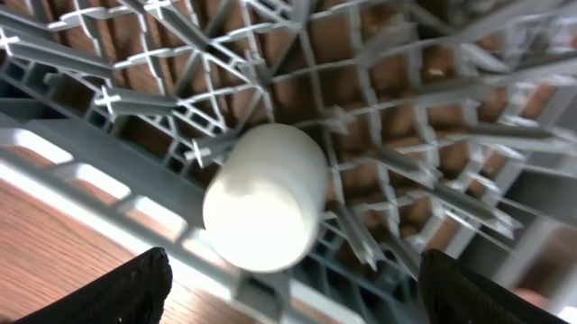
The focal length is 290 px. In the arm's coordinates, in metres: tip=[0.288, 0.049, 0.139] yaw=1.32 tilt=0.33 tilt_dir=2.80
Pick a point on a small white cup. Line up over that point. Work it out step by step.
Small white cup: at (266, 198)
Going straight down, the gripper lands at: (285, 220)
Gap right in the image ≈ -0.009 m
Gap up in the image ≈ 0.011 m
Image right, in the arm's axes = (cos(yaw), sin(yaw)) = (cos(1.32), sin(1.32)) = (0.248, 0.969)
Image up, in the arm's axes = (-sin(yaw), cos(yaw)) = (-0.969, 0.248)
Move = gap right × image right + gap up × image up = -0.009 × (0.248, 0.969) + 0.011 × (-0.969, 0.248) = (-0.013, -0.006) m
Target = tip + move = (0.288, 0.049) + (-0.013, -0.006) = (0.275, 0.043) m
Length of the move = √((-0.013)² + (-0.006)²) = 0.014 m
Lined up to begin with (within 0.02 m)? 0.014 < 0.02, so yes
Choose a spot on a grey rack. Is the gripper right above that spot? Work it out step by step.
Grey rack: at (424, 99)
Going straight down, the gripper lands at: (285, 220)
Gap right in the image ≈ 0.106 m
Gap up in the image ≈ 0.066 m
Image right, in the arm's axes = (cos(yaw), sin(yaw)) = (cos(1.32), sin(1.32)) = (0.248, 0.969)
Image up, in the arm's axes = (-sin(yaw), cos(yaw)) = (-0.969, 0.248)
Move = gap right × image right + gap up × image up = 0.106 × (0.248, 0.969) + 0.066 × (-0.969, 0.248) = (-0.038, 0.119) m
Target = tip + move = (0.288, 0.049) + (-0.038, 0.119) = (0.250, 0.168) m
Length of the move = √((-0.038)² + 0.119²) = 0.125 m
Lined up (within 0.02 m)? 0.125 ≥ 0.02, so no
